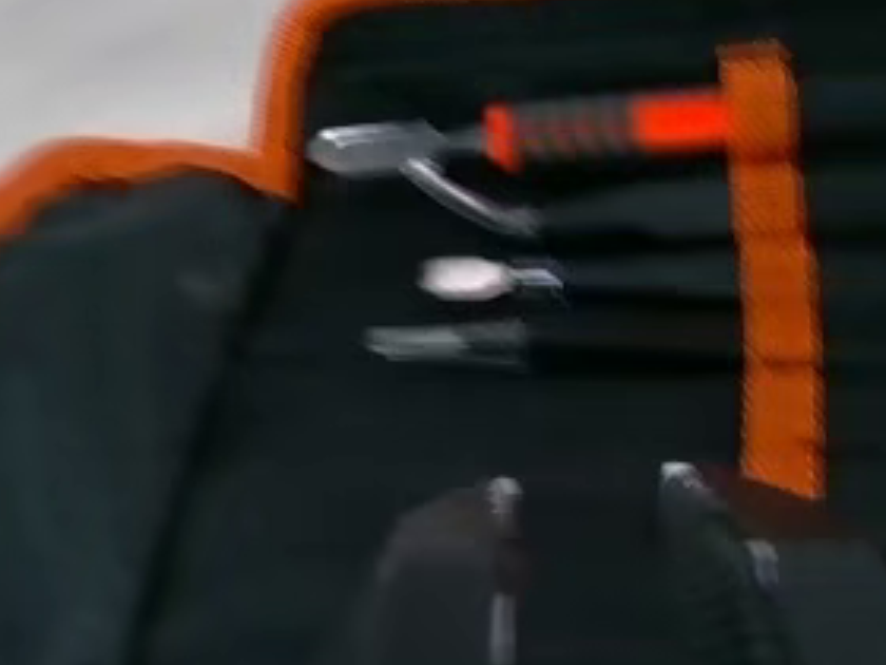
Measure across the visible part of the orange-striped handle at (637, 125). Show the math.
Physical size: about 4.1 cm
Opposite edges: (484, 138), (727, 119)
Size in pixels = sqrt((727 - 484)^2 + (138 - 119)^2) = 244 px
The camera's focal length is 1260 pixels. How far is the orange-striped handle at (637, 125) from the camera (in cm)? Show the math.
Distance = focal length * physical size / size in pixels = 1260 * 4.1 / 244 = 21.2 cm
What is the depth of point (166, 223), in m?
0.213
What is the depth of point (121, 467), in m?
0.186
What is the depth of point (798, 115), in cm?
20.1
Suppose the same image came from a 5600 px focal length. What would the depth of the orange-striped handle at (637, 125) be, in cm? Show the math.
Distance = focal length * physical size / size in pixels = 5600 * 4.1 / 244 = 94.1 cm
